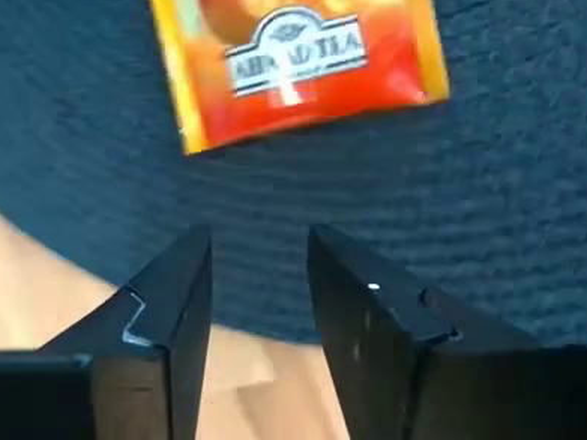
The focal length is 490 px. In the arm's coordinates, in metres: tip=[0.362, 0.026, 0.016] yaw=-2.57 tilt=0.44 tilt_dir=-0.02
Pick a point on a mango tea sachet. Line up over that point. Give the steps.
Mango tea sachet: pixel (288, 11)
Spot straight below the gripper: (291, 231)
Offset right in the picture ≈ -0.001 m
Offset up in the picture ≈ 0.055 m
Picture right, in the arm's axes = (cos(yaw), sin(yaw)) = (cos(-2.57), sin(-2.57)) = (-0.841, -0.541)
Picture up, in the arm's axes = (-sin(yaw), cos(yaw)) = (0.541, -0.841)
Move = offset right × picture right + offset up × picture up = -0.001 × (-0.841, -0.541) + 0.055 × (0.541, -0.841) = (0.031, -0.046) m
Target = tip + move = (0.362, 0.026) + (0.031, -0.046) = (0.393, -0.020) m
Distance to move = √(0.031² + (-0.046)²) = 0.055 m
Lined up before the move (within 0.02 m)? 0.055 ≥ 0.02, so no
